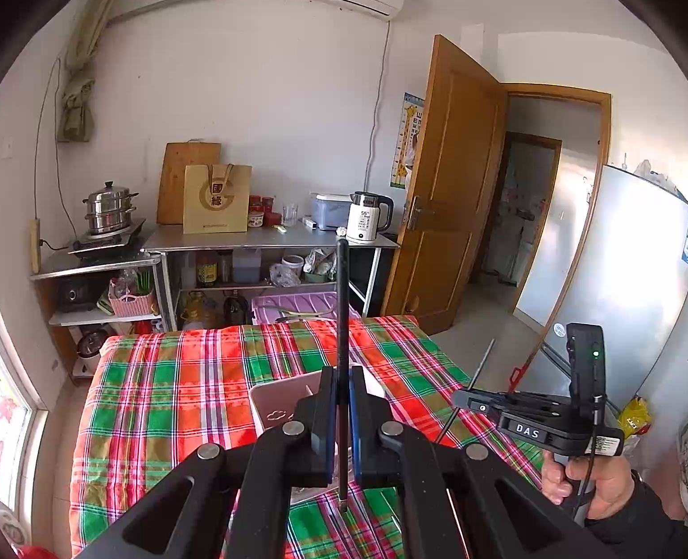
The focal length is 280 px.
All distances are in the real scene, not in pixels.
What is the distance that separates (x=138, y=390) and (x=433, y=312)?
182.9cm

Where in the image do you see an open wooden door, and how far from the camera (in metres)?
(455, 187), 1.457 metres

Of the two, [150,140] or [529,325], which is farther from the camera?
[529,325]

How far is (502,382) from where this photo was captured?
1583 millimetres

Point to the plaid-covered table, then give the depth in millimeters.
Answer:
(169,392), 374 millimeters

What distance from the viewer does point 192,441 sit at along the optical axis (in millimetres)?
304

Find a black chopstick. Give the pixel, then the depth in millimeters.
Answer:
(343, 303), 109 millimeters

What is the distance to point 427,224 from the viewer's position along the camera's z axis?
57.34 inches

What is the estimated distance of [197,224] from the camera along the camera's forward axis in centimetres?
110.9

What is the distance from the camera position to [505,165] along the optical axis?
9.014 feet

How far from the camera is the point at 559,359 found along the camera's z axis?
791 mm

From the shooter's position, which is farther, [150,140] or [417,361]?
[150,140]

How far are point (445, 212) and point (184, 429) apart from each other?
5.162 feet

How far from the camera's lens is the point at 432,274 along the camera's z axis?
167.5 cm

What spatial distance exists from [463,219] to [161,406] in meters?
1.770

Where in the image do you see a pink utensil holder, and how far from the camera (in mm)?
(276, 401), 295 mm

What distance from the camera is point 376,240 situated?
4.484 feet

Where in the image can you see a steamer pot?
(109, 207)

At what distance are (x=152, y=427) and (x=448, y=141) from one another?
1630 mm

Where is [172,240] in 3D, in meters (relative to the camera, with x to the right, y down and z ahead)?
(-0.740, -0.184, 1.016)

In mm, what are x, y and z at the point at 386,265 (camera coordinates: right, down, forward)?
(233, -80, 1488)

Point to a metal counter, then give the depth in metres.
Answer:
[267, 239], 1.190 metres

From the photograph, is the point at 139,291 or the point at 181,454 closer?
the point at 181,454
